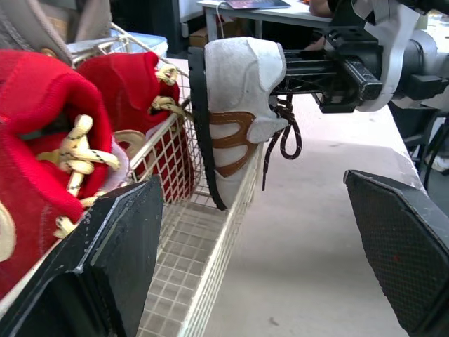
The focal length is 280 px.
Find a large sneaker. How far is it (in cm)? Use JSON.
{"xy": [234, 77], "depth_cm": 17.2}
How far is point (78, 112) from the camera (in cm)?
13.8
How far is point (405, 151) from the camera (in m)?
0.418
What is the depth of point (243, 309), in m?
0.237
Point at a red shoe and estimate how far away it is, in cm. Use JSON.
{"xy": [49, 172], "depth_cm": 12.5}
